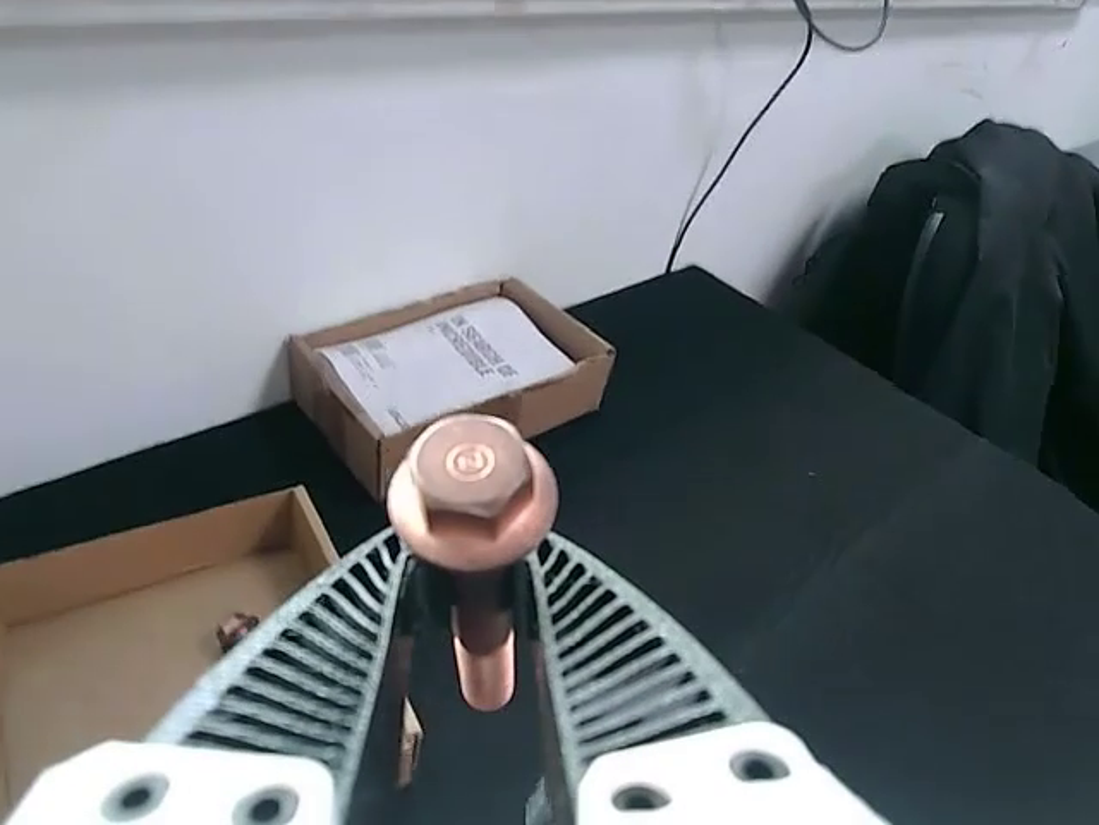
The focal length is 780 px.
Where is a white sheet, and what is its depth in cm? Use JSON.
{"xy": [438, 363], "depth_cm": 53.4}
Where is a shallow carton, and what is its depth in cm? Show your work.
Position in the image: (533, 399)
Endpoints: (318, 424), (578, 320)
Apparent size = sqrt((578 - 318)^2 + (424 - 320)^2) = 280 px
Physical size ≈ 20.9 cm
Distance from the camera = focal length * physical size / apparent size = 780 * 20.9 / 280 = 58.2 cm
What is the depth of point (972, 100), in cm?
104.3
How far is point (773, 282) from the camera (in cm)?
95.2
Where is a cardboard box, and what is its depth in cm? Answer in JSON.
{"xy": [153, 545], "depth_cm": 37.6}
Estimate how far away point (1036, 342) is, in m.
0.84
